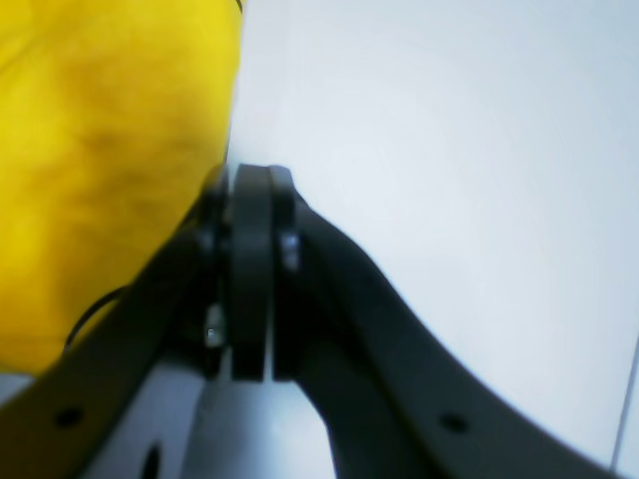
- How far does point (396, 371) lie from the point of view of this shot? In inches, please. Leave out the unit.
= 2.6
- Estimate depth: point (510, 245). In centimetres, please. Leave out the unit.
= 18.9
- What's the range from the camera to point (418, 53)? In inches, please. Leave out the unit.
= 7.6
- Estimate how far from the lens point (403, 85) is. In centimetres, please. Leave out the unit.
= 19.2
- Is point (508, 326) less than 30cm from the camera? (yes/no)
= yes
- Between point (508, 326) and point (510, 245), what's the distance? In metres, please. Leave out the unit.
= 0.029
